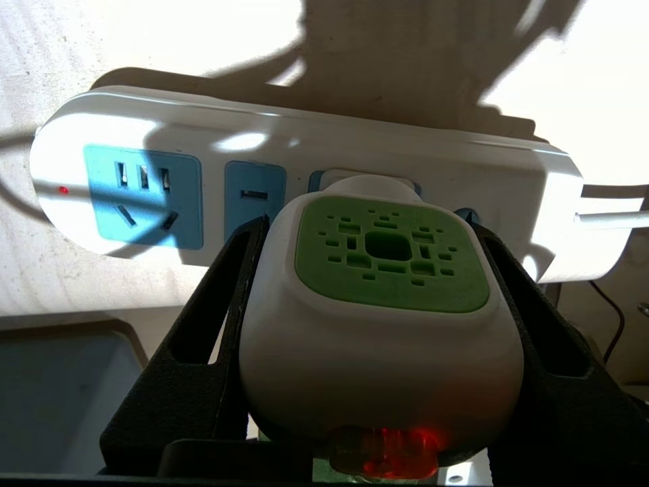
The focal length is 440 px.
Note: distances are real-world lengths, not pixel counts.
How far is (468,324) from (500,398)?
0.045ft

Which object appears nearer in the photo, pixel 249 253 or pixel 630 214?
pixel 249 253

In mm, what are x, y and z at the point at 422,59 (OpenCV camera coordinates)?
(35, -65, 155)

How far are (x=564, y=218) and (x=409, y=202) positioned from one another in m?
0.07

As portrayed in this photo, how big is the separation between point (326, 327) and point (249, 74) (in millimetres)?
116

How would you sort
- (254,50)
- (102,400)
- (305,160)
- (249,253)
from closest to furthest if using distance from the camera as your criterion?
(249,253)
(305,160)
(254,50)
(102,400)

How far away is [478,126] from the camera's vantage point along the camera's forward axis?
0.560 feet

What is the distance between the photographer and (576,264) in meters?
0.21

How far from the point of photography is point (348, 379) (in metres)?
0.07

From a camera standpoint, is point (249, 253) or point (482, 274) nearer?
point (482, 274)

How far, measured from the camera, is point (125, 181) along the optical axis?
13.1cm

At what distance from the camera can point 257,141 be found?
127mm

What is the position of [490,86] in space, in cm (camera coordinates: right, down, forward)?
(6.1, -5.8, 16.1)

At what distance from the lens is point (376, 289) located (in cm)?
7.9

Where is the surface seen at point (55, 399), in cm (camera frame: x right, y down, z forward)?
(-72.0, 41.7, 115.7)

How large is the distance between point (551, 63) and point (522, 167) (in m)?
0.05

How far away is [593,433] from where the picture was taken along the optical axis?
6.7 cm

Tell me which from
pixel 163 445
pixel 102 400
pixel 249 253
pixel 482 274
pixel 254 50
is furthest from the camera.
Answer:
pixel 102 400

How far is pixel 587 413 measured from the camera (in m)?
0.07

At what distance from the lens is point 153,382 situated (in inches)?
2.94

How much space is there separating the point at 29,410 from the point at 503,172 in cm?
136.2

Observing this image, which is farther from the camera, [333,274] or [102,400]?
[102,400]
